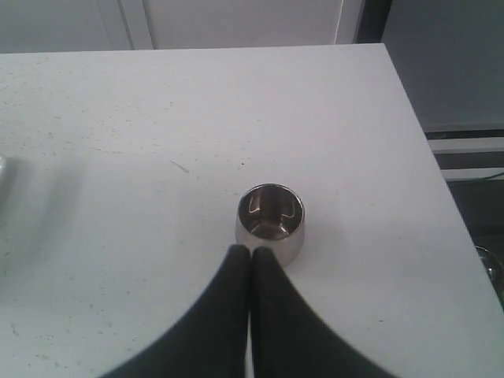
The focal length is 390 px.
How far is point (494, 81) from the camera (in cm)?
99.3
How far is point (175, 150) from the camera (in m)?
0.541
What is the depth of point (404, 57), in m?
0.910
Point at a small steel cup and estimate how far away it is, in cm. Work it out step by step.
Position in the image: (270, 220)
Endpoints: (238, 204), (303, 236)
Apparent size = sqrt((303 - 238)^2 + (236 - 204)^2) = 72 px
Real size: about 7.4 cm
Depth = focal length * real size / apparent size = 390 * 7.4 / 72 = 40.1 cm
